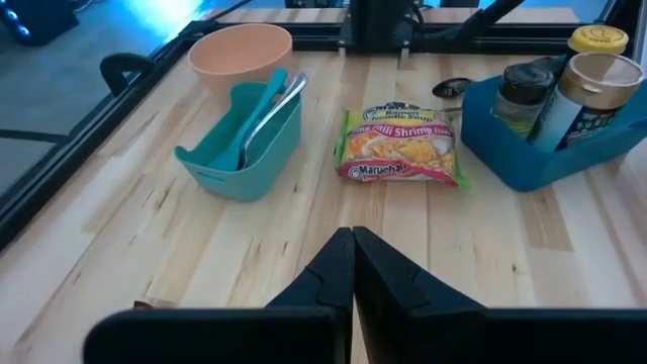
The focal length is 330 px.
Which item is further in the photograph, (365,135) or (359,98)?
(359,98)

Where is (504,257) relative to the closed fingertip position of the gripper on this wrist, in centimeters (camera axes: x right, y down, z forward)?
(15.8, 4.8, 19.5)

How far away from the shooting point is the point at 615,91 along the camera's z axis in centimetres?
28.4

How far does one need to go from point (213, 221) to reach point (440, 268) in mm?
238

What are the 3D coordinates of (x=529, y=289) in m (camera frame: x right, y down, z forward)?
(0.178, 0.091, 0.283)

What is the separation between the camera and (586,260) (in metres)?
0.30

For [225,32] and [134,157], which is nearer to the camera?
[134,157]

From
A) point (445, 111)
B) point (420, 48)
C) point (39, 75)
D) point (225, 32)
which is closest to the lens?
point (445, 111)

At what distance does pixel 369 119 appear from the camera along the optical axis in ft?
1.30

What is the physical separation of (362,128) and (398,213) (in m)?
0.11

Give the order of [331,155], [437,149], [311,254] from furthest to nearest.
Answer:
1. [331,155]
2. [437,149]
3. [311,254]

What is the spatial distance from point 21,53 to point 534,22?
12.490 feet

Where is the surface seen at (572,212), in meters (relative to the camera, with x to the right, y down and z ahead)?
(0.252, 0.028, 0.331)

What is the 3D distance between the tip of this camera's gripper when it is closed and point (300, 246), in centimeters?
22.8

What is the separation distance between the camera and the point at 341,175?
0.36 metres

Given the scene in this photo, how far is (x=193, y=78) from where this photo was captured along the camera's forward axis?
56.4 cm

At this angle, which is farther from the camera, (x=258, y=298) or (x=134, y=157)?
(x=134, y=157)

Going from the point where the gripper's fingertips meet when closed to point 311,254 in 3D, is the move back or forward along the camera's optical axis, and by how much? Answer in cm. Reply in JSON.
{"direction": "forward", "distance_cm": 21.4}

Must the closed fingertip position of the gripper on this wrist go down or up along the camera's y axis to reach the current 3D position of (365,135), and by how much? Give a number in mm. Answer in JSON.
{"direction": "up", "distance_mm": 75}

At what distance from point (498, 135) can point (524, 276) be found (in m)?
0.14

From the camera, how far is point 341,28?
1.956ft

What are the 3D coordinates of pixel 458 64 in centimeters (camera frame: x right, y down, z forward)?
(21.6, -19.7, 52.8)

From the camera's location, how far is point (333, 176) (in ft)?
1.28

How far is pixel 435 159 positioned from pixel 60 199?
0.45 m

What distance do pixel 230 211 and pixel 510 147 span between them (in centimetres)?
30.4

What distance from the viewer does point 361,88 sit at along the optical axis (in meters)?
0.51

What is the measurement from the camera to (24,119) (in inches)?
83.39
